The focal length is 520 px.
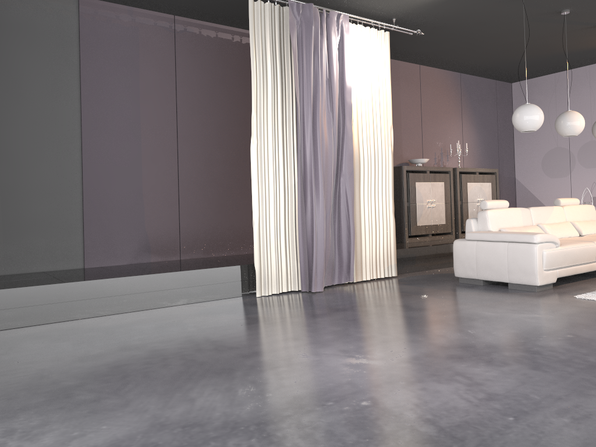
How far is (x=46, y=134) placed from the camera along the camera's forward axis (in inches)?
194

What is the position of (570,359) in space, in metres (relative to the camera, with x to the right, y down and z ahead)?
(1.42, 0.85, 2.69)

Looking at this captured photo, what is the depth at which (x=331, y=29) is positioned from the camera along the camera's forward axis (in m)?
5.29

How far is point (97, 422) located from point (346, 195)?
3669 mm

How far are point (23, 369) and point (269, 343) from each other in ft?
4.51

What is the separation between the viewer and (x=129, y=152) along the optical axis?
537 centimetres

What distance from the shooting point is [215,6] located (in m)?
5.47

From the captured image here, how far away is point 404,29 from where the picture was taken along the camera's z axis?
6045 mm

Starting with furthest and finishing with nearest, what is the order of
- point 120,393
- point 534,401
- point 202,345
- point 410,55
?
point 410,55
point 202,345
point 120,393
point 534,401

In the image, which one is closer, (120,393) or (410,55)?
(120,393)

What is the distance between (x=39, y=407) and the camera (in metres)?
2.24

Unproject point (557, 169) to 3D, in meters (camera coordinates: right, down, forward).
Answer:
(4.42, -0.48, 8.77)

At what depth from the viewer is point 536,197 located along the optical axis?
9.09m

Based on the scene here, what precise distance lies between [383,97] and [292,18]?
1.48 m

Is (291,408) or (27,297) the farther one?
(27,297)

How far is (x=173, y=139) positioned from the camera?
18.5 feet

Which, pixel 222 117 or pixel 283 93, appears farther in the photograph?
pixel 222 117

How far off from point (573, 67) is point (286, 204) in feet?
20.0

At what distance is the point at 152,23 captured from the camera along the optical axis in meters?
5.55

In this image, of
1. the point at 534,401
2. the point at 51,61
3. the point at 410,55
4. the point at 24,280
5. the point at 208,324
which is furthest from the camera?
the point at 410,55

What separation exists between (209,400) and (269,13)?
12.6 ft

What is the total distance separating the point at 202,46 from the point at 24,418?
460 cm

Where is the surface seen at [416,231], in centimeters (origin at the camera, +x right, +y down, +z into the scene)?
(167, 47, 725)
